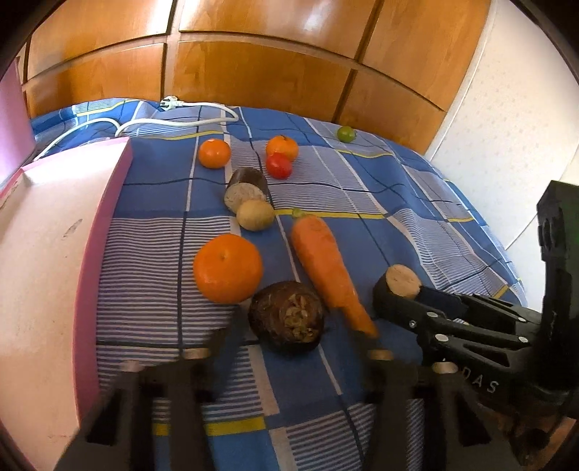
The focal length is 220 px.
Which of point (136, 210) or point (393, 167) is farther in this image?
point (393, 167)

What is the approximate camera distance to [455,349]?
0.07m

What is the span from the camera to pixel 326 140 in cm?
34.9

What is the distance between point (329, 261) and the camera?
0.14 metres

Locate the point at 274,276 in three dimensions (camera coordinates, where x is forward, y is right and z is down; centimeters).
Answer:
(15.1, -0.9, 1.6)

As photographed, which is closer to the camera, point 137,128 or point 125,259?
point 125,259

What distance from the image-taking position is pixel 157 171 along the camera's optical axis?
19.3cm

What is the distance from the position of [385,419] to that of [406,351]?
0.11 meters

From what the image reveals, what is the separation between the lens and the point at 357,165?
31.2 centimetres

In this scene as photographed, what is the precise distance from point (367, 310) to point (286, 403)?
87 millimetres

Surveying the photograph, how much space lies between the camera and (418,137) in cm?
54.4

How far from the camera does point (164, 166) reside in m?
0.20

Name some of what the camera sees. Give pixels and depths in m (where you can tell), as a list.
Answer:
- wooden wardrobe [253, 73]: 0.329 m
- red tomato [279, 166]: 0.225 m
- pink case [43, 272]
- long carrot [322, 265]: 0.143 m
- white cable [181, 124]
- green tomato [346, 133]: 0.353 m

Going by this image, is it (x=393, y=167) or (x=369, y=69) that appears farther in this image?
(x=369, y=69)

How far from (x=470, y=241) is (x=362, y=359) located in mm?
349

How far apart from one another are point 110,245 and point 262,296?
122 mm

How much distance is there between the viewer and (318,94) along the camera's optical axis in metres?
0.40

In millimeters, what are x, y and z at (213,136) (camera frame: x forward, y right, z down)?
(256, -99, -155)
